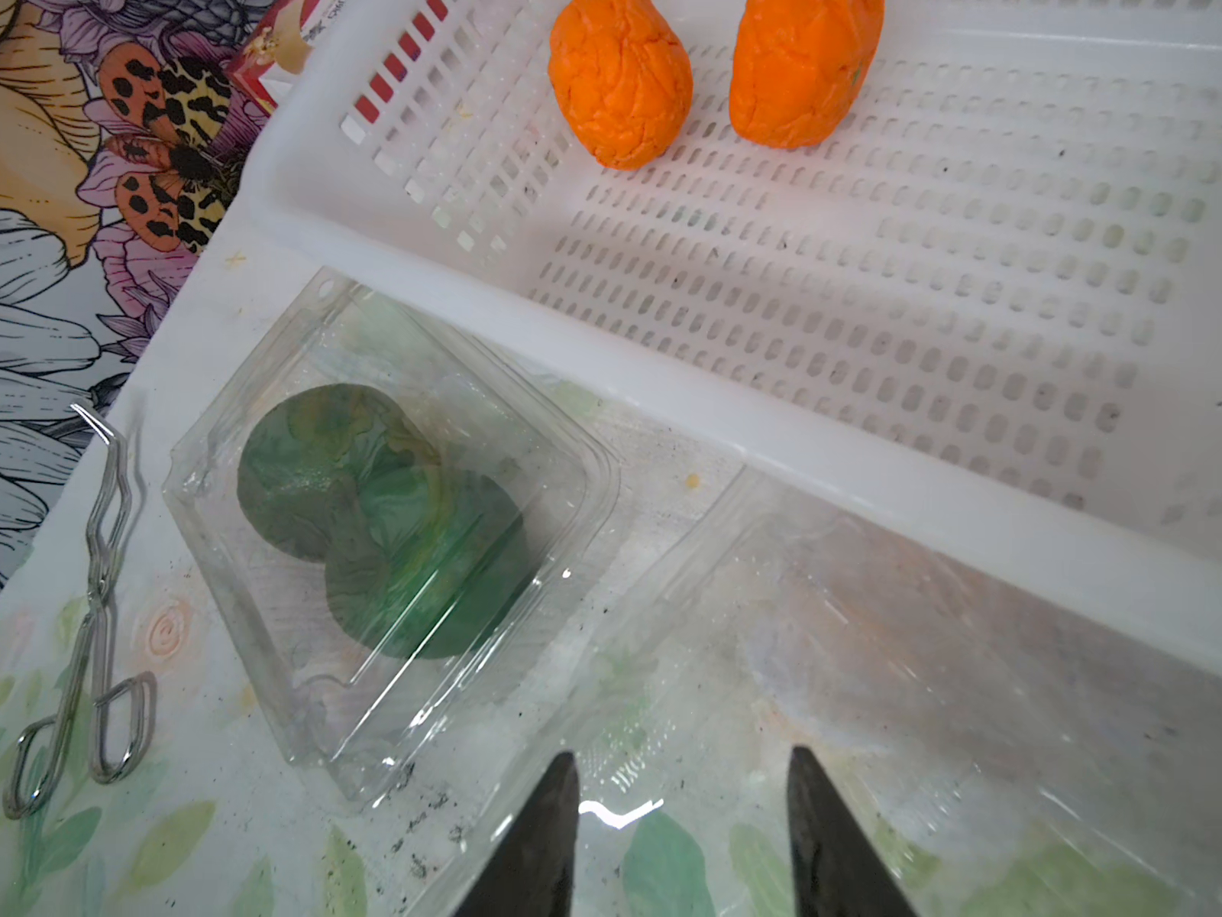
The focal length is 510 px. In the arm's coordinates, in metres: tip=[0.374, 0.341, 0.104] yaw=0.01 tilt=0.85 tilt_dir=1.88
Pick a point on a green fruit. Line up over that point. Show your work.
Green fruit: at (418, 600)
Where the gripper would land: (767, 725)
Offset right in the image ≈ -0.107 m
Offset up in the image ≈ 0.036 m
Image right, in the arm's axes = (cos(yaw), sin(yaw)) = (cos(0.01), sin(0.01)) = (1.000, 0.010)
Image up, in the arm's axes = (-sin(yaw), cos(yaw)) = (-0.010, 1.000)
Move = offset right × image right + offset up × image up = -0.107 × (1.000, 0.010) + 0.036 × (-0.010, 1.000) = (-0.107, 0.035) m
Target = tip + move = (0.374, 0.341) + (-0.107, 0.035) = (0.267, 0.376) m
Distance to move = √((-0.107)² + 0.035²) = 0.113 m
Lined up to begin with (within 0.02 m)? 0.113 ≥ 0.02, so no
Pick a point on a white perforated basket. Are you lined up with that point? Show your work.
White perforated basket: at (1050, 316)
Where the gripper would land: (767, 725)
Offset right in the image ≈ 0.110 m
Offset up in the image ≈ 0.132 m
Image right, in the arm's axes = (cos(yaw), sin(yaw)) = (cos(0.01), sin(0.01)) = (1.000, 0.010)
Image up, in the arm's axes = (-sin(yaw), cos(yaw)) = (-0.010, 1.000)
Move = offset right × image right + offset up × image up = 0.110 × (1.000, 0.010) + 0.132 × (-0.010, 1.000) = (0.109, 0.133) m
Target = tip + move = (0.374, 0.341) + (0.109, 0.133) = (0.483, 0.474) m
Distance to move = √(0.109² + 0.133²) = 0.172 m
Lined up (within 0.02 m)? 0.172 ≥ 0.02, so no
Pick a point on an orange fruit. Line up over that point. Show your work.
Orange fruit: at (617, 55)
Where the gripper would land: (767, 725)
Offset right in the image ≈ -0.044 m
Offset up in the image ≈ 0.254 m
Image right, in the arm's axes = (cos(yaw), sin(yaw)) = (cos(0.01), sin(0.01)) = (1.000, 0.010)
Image up, in the arm's axes = (-sin(yaw), cos(yaw)) = (-0.010, 1.000)
Move = offset right × image right + offset up × image up = -0.044 × (1.000, 0.010) + 0.254 × (-0.010, 1.000) = (-0.047, 0.254) m
Target = tip + move = (0.374, 0.341) + (-0.047, 0.254) = (0.327, 0.595) m
Distance to move = √((-0.047)² + 0.254²) = 0.258 m
Lined up to begin with (within 0.02 m)? 0.258 ≥ 0.02, so no
